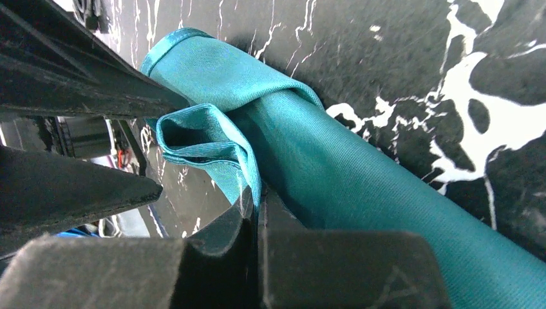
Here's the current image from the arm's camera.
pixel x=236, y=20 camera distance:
15.0 centimeters
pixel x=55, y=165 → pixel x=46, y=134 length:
25.2 centimeters
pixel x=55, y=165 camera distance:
13.3 centimeters
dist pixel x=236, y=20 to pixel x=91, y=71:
7.8 centimeters
